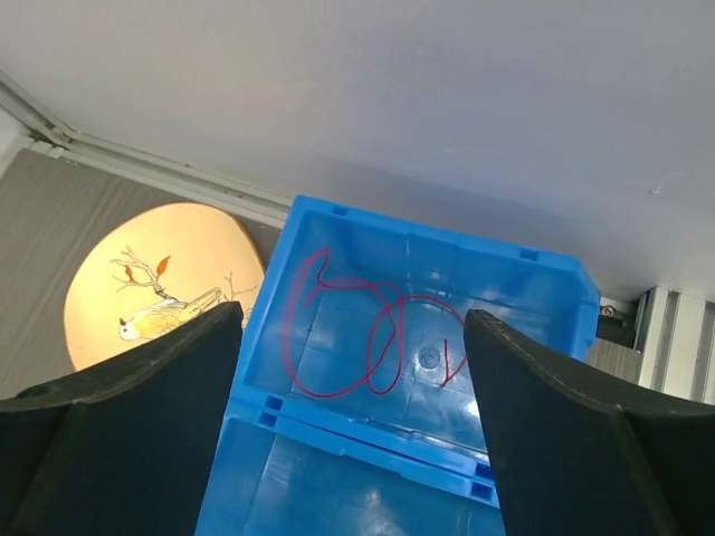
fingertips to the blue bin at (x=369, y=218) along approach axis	146 millimetres
